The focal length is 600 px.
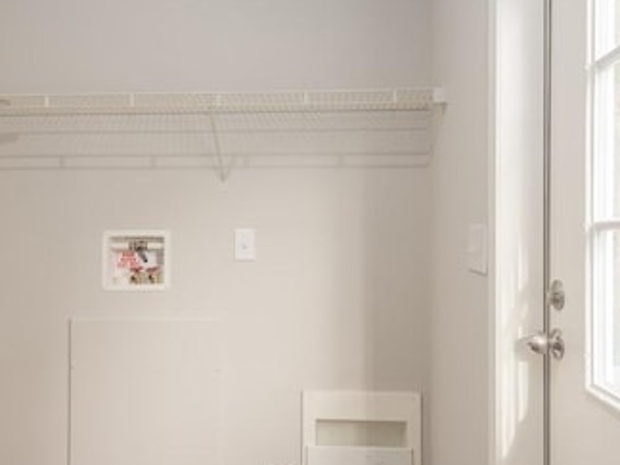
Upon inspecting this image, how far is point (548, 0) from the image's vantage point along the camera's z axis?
4.39ft

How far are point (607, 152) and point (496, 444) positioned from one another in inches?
26.5

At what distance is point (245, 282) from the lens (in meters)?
2.32

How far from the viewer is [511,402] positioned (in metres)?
1.34

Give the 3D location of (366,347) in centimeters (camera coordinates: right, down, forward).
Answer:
(21, 44, 231)

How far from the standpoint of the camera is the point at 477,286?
1.55 metres

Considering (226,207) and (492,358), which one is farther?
(226,207)

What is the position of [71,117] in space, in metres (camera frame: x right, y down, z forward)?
(-0.94, -0.45, 2.32)

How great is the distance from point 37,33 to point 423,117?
156 cm

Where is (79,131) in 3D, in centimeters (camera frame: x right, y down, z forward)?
(-91, -40, 233)

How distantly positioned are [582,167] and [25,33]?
2148 millimetres

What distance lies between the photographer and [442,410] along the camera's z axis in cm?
203

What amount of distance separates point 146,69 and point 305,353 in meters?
1.27

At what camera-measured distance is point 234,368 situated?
232 cm

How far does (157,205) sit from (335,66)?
0.88 m

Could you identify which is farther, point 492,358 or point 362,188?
point 362,188

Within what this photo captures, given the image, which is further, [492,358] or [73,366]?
[73,366]

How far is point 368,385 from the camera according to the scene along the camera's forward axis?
2.30 m

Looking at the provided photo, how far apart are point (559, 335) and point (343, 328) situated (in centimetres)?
113

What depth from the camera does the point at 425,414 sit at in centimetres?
229

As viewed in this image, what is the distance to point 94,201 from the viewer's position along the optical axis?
2.33 m
